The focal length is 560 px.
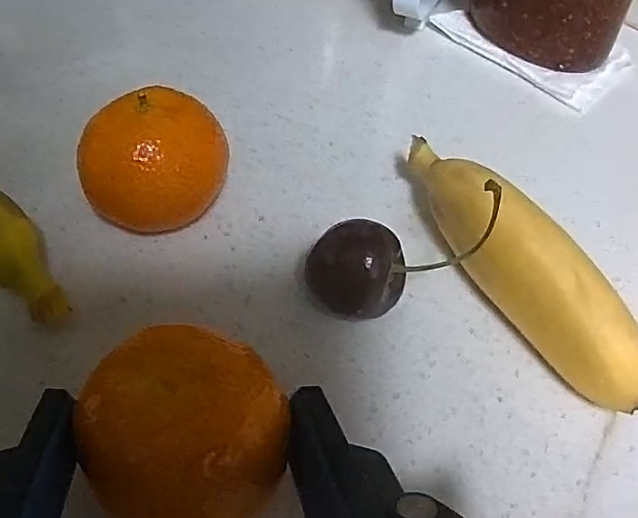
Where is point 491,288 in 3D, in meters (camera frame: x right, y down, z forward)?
(0.051, 0.008, 0.158)

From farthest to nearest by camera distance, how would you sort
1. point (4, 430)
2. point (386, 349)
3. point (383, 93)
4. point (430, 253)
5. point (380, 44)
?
point (380, 44) > point (383, 93) > point (430, 253) > point (386, 349) > point (4, 430)

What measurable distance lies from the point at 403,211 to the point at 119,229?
0.095 meters

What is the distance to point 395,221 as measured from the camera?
0.611ft

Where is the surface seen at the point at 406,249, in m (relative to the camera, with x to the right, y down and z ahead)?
(0.028, -0.003, 0.178)

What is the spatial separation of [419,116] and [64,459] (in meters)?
0.188

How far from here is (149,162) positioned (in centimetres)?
15.2

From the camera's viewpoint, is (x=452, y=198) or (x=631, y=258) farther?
(x=631, y=258)

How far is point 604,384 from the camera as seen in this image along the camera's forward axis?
0.136m

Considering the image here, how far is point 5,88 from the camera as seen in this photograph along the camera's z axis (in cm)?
22.6

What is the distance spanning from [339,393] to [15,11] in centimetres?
30.3

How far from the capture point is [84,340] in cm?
14.5

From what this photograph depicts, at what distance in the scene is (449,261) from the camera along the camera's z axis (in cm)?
17.2

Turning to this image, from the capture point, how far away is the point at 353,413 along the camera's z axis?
140 mm

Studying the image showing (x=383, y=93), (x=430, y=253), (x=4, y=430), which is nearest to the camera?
(x=4, y=430)

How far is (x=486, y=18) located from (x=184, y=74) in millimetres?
162

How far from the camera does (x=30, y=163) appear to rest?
7.57 inches

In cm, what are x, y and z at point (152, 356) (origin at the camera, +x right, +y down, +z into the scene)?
(-3.2, 1.9, 10.6)

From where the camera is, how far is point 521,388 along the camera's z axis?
149 mm

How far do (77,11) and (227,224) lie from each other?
202 millimetres

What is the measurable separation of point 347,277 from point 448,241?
0.044 m

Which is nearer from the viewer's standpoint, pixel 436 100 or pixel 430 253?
pixel 430 253
